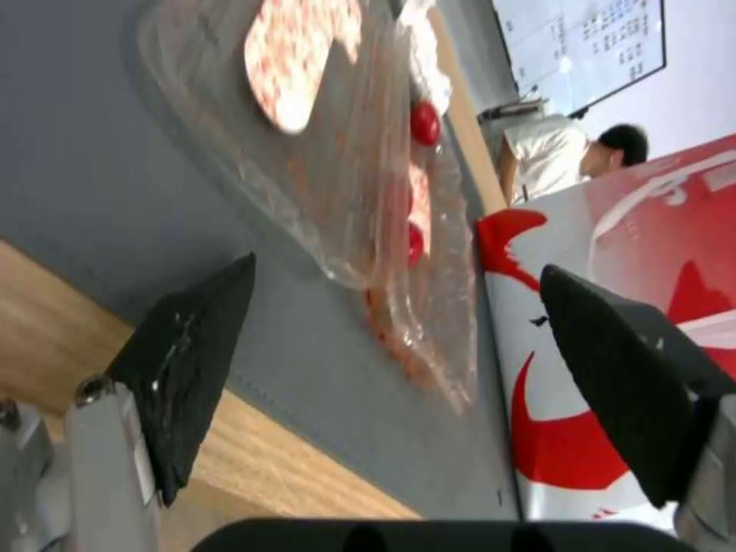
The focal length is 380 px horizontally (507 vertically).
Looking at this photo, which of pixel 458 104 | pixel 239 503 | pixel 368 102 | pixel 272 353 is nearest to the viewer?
pixel 239 503

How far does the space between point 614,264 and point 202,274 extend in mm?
369

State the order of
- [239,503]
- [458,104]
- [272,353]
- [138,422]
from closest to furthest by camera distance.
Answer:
[138,422] < [239,503] < [272,353] < [458,104]

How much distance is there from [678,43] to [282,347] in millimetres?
3467

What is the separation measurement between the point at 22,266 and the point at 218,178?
61 mm

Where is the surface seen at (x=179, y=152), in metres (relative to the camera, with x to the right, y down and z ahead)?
(-0.060, -0.030, 0.120)

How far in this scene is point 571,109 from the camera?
3070 millimetres

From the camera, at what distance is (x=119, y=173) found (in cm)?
10.1

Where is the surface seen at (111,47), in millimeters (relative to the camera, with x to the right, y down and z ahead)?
(-74, -50, 107)

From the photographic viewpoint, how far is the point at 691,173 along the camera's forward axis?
1.069 ft

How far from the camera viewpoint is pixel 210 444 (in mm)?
108

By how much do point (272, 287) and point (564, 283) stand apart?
0.333 feet

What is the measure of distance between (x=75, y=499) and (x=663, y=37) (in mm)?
3533

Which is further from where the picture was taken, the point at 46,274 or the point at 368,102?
the point at 368,102

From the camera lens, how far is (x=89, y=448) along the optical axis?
0.064m

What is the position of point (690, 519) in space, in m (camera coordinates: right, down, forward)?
(0.065, 0.036, 0.074)

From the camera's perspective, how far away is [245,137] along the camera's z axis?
148mm

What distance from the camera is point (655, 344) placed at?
0.275 feet

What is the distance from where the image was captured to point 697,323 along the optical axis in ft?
0.946

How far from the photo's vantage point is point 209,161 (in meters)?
0.130

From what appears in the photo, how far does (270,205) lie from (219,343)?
0.061m

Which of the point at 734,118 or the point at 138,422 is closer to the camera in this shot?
the point at 138,422
